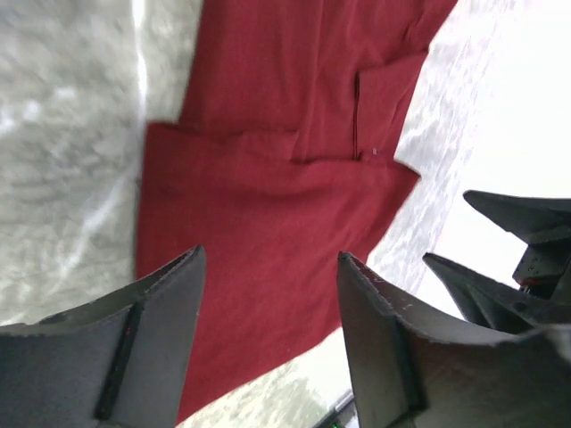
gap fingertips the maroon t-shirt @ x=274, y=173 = 4 in
